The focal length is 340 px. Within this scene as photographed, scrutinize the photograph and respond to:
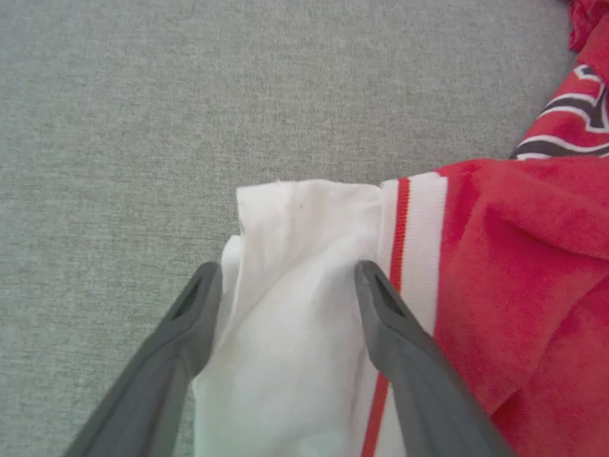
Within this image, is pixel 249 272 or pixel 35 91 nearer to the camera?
pixel 249 272

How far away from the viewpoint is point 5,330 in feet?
0.369

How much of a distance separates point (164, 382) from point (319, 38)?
0.475 ft

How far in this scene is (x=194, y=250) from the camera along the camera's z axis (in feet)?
0.395

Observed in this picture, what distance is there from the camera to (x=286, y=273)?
0.111m

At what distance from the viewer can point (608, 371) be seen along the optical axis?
0.341 feet

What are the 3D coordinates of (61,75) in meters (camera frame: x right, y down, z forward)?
(-0.102, -0.064, 0.139)

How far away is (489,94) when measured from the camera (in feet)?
0.472

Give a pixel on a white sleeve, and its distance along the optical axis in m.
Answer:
(304, 217), 0.112 m

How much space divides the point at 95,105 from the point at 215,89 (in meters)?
0.048

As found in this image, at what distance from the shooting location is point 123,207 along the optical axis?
0.123 meters

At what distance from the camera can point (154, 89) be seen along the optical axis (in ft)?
0.452

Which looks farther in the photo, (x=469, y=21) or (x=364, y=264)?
(x=469, y=21)

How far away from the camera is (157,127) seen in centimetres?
13.3

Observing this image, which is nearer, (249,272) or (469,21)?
(249,272)

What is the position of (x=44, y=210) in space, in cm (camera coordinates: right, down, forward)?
(-9.4, -0.7, 12.2)

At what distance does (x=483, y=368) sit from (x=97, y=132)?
0.517 feet
